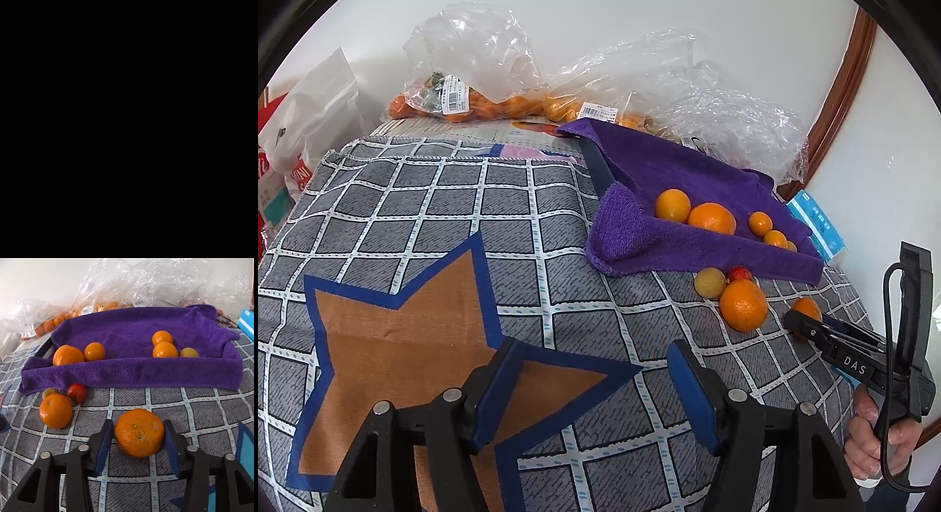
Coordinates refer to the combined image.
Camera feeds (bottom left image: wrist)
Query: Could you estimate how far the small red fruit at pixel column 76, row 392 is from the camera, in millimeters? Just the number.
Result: 146
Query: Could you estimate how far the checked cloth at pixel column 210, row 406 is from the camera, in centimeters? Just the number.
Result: 12.5
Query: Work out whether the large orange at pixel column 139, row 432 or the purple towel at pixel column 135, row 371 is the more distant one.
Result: purple towel
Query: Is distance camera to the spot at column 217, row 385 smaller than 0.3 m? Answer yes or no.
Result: Yes.
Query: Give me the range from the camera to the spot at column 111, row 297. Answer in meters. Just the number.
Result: 0.333
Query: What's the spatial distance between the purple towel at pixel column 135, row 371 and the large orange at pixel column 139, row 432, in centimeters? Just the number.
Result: 7.0
